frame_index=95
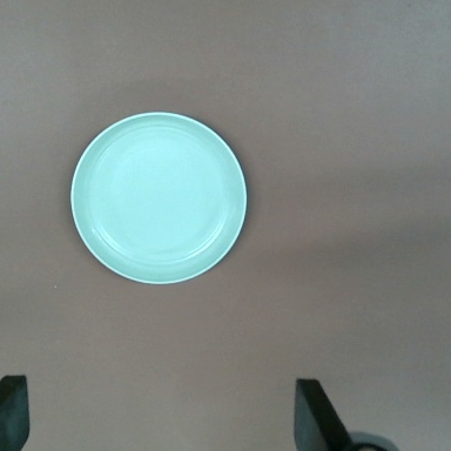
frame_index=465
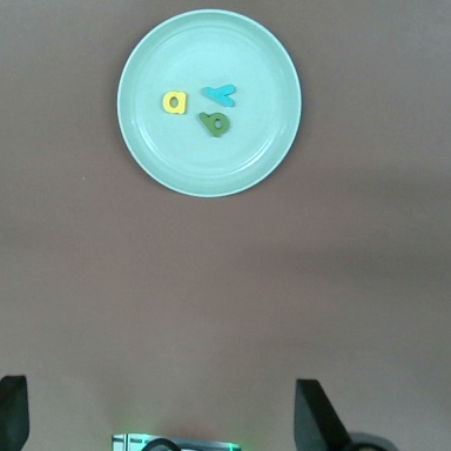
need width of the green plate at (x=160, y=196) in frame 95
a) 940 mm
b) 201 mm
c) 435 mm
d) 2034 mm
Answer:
b) 201 mm
